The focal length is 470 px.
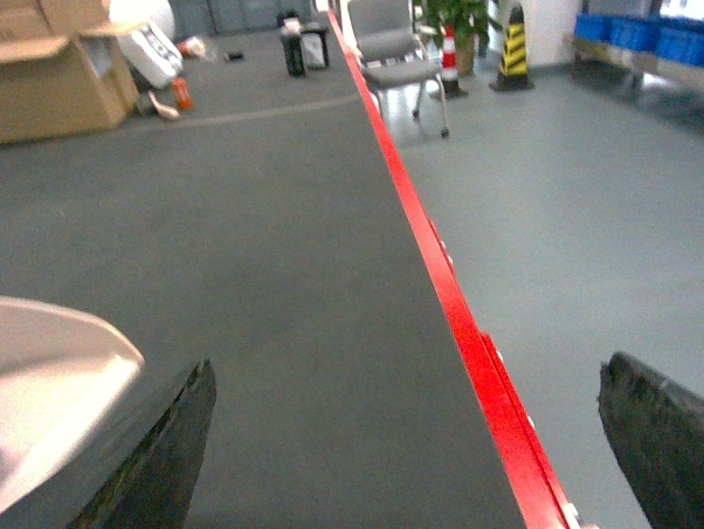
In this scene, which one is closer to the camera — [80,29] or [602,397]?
[602,397]

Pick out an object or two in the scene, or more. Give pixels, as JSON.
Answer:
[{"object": "chair", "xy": [398, 42]}, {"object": "cardboard box", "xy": [41, 78]}]

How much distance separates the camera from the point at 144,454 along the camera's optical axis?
73 mm

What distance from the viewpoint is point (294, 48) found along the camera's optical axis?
1.645m

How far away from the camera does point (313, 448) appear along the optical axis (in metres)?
0.425

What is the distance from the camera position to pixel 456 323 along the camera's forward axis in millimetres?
553

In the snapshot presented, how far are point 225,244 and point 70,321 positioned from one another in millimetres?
494

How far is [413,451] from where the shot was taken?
1.357 feet

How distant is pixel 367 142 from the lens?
108.1 cm

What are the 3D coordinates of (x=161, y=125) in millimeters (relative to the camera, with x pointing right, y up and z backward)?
(-549, 401, -1362)

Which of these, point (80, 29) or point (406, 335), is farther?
point (80, 29)

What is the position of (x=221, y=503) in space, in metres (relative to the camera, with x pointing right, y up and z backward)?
(-0.110, -0.203, -0.388)

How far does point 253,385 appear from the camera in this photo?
0.503m

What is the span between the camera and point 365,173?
946 mm

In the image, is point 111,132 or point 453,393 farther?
point 111,132

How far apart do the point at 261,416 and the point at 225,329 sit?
0.526 ft

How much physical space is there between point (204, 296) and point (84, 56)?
1.000 metres

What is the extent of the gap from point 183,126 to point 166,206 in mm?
510
